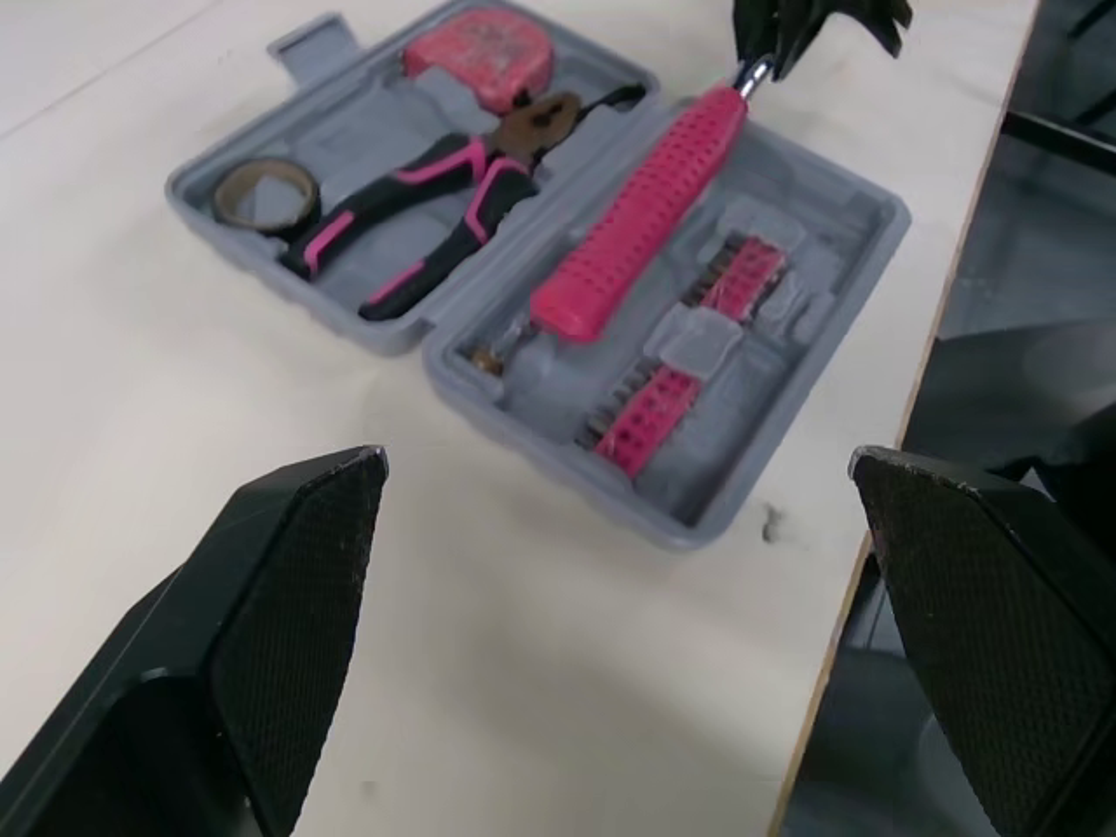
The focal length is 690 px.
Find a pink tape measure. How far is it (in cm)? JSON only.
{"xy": [478, 39], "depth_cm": 32.8}
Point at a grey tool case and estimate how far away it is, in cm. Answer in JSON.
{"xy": [783, 351], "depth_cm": 26.9}
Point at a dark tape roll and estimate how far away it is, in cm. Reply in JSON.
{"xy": [258, 189], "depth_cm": 27.9}
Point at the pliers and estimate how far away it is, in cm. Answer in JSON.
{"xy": [407, 189], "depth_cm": 28.0}
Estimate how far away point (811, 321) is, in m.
0.27
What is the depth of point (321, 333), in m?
0.26
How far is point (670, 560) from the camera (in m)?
0.23
